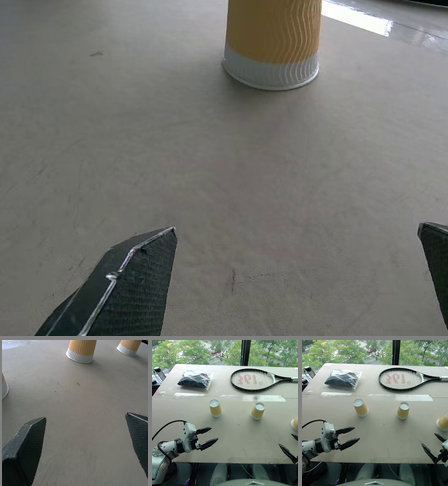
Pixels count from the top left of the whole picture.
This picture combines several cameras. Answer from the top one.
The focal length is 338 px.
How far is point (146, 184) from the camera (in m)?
0.17
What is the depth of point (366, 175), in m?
0.18
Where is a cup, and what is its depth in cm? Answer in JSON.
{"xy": [271, 37], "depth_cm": 21.5}
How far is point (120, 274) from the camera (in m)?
0.07
